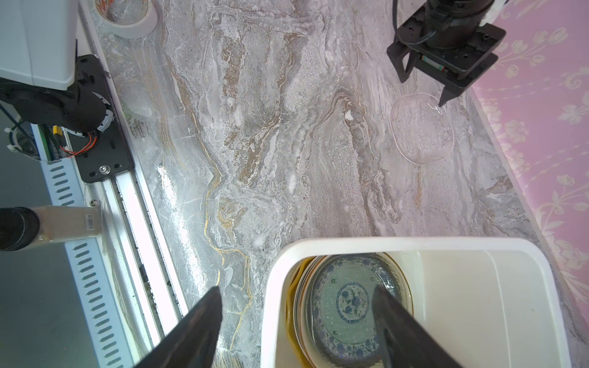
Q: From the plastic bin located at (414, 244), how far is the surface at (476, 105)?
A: 47.3 cm
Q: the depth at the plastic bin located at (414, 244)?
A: 21.3 cm
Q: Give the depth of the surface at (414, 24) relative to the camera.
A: 26.7 cm
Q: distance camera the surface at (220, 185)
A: 36.2 cm
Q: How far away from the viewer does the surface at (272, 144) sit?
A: 38.9 cm
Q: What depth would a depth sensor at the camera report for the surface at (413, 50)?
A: 28.0 cm
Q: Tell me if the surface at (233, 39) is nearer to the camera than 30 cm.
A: no
